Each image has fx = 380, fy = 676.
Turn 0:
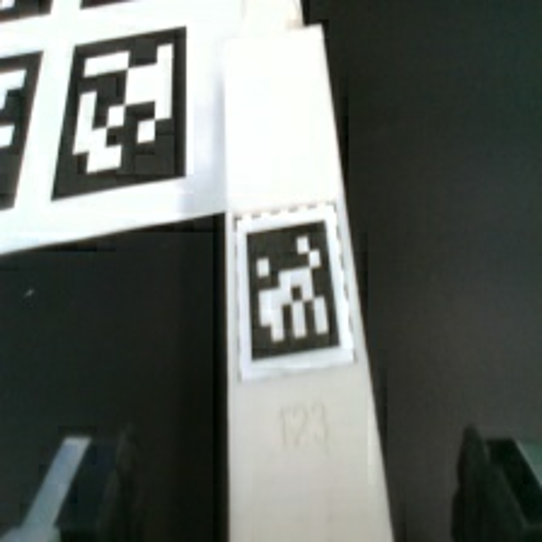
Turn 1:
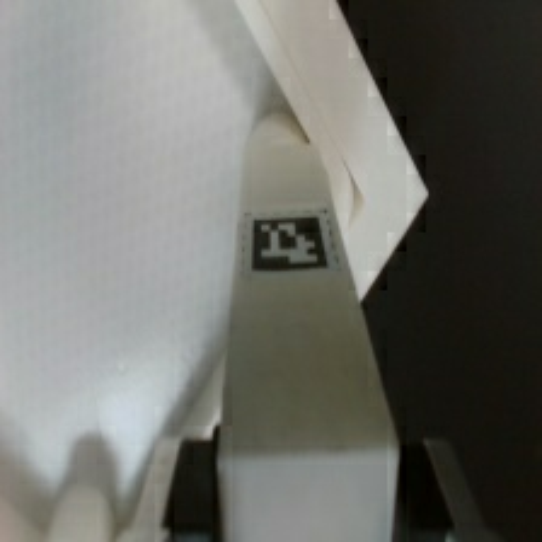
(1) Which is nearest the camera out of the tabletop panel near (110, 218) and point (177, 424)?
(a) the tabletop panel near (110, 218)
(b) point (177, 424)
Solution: (a) the tabletop panel near (110, 218)
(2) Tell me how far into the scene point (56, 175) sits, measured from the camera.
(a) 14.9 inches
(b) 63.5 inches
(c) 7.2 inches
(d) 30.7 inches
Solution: (c) 7.2 inches
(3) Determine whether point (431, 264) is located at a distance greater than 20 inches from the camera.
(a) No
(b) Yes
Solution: (a) No
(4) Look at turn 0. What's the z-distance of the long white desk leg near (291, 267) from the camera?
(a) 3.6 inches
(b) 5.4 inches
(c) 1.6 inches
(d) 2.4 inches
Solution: (a) 3.6 inches
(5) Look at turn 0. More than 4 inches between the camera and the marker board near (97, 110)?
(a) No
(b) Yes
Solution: (b) Yes
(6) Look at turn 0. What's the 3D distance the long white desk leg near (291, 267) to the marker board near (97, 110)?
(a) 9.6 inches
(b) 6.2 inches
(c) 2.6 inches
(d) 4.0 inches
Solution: (d) 4.0 inches
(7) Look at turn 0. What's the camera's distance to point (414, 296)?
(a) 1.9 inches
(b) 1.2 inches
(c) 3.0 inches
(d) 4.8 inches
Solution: (d) 4.8 inches
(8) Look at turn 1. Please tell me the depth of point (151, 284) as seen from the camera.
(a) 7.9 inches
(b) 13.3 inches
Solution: (a) 7.9 inches
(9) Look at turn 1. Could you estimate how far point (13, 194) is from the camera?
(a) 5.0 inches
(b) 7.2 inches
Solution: (b) 7.2 inches
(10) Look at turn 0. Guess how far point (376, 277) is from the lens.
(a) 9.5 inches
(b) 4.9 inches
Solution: (b) 4.9 inches
